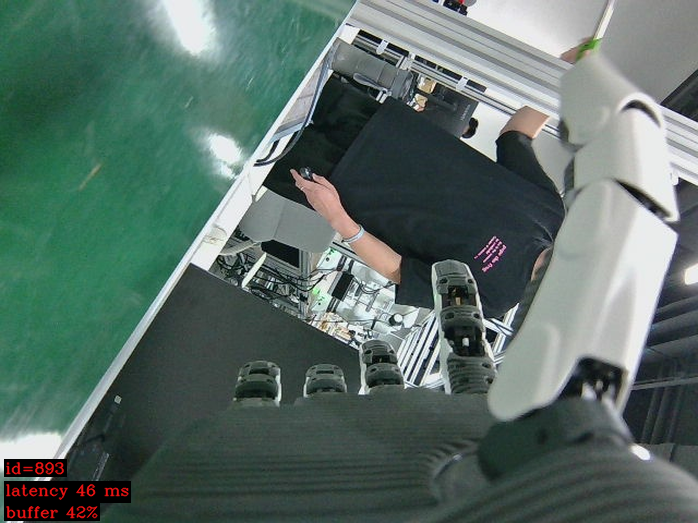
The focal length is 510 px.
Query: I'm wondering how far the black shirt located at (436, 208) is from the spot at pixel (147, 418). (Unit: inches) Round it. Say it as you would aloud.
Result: thirty-two inches
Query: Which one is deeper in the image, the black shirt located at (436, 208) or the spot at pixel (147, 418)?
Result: the black shirt located at (436, 208)
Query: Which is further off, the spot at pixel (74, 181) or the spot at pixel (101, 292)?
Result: the spot at pixel (101, 292)
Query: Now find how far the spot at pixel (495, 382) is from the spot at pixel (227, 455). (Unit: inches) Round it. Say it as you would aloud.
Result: two inches
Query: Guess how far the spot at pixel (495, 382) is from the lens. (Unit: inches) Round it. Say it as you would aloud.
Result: three inches
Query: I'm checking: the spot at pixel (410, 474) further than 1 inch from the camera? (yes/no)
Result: yes
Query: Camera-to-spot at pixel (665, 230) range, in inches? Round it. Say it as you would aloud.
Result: three inches
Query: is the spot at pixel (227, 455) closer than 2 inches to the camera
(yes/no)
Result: no
